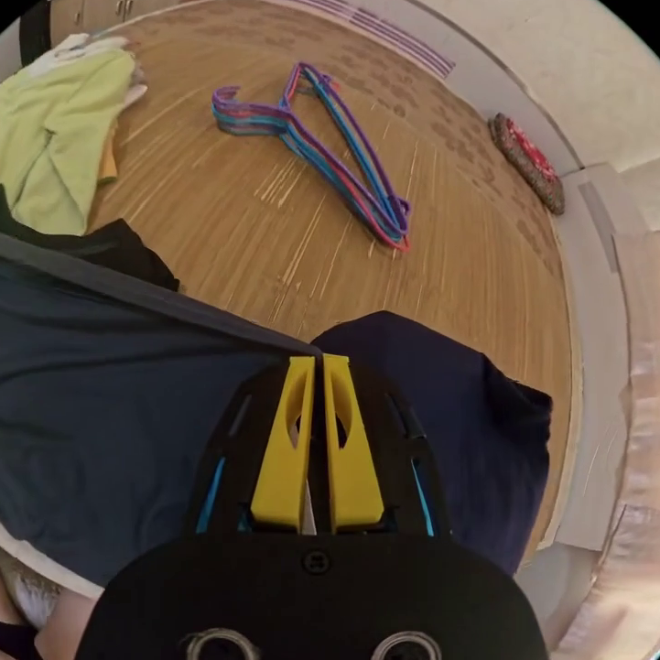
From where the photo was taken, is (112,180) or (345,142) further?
(345,142)

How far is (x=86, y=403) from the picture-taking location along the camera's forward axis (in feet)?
0.551

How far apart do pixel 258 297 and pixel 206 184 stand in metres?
0.184

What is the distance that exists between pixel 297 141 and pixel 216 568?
48.4cm

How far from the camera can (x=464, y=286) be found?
50.3cm

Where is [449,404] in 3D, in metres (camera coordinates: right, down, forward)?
(0.109, 0.064, 0.213)

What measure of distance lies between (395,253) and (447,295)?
0.440 feet

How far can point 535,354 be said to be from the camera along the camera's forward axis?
2.060ft

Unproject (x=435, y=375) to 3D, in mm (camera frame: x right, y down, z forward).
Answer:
(96, 39, 220)

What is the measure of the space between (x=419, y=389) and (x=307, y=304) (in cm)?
18.0

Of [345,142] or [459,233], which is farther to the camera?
[459,233]

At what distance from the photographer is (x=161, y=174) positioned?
0.275 m

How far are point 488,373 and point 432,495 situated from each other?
0.229 m

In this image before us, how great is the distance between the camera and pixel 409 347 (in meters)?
0.224

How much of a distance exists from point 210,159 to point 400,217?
1.002 ft

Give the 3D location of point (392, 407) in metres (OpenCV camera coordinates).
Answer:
(0.022, 0.027, 0.086)

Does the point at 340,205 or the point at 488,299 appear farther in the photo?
the point at 488,299

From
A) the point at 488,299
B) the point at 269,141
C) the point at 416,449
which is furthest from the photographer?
the point at 488,299

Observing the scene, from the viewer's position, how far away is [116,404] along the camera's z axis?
0.604 ft

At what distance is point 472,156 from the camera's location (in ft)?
2.571

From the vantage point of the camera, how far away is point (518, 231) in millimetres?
780

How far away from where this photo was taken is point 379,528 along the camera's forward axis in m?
0.053

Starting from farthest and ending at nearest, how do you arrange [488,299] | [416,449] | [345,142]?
[488,299]
[345,142]
[416,449]
